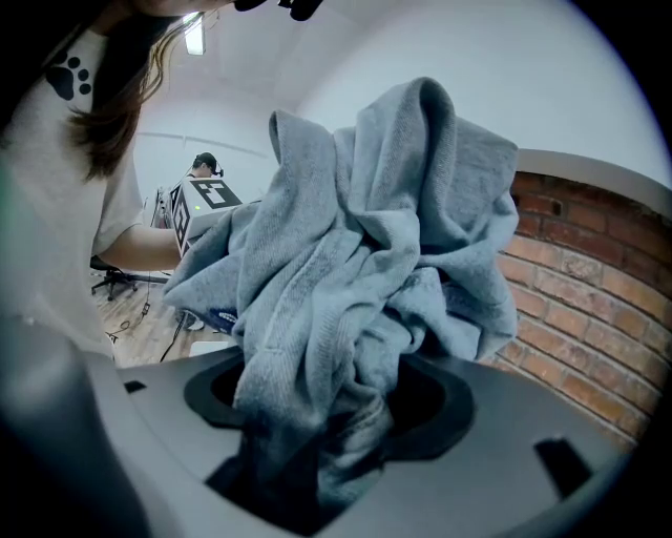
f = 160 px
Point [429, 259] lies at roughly 96 millimeters from the camera.
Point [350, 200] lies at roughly 97 millimeters from the camera.
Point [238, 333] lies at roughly 87 millimeters from the camera.
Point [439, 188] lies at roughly 85 millimeters from the camera.
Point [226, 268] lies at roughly 102 millimeters from the camera.
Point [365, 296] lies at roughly 85 millimeters from the camera.
